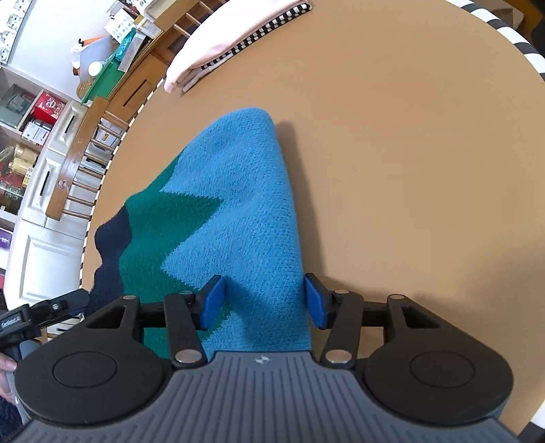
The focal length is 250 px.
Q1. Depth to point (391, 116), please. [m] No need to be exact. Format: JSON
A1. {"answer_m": 0.16}

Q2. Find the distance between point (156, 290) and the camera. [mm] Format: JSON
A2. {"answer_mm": 165}

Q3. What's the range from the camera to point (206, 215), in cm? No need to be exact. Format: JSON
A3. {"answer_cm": 16}

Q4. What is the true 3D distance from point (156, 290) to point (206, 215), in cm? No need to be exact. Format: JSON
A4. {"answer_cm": 7}

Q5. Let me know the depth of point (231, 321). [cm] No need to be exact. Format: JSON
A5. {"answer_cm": 13}

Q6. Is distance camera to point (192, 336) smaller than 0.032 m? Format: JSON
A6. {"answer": false}

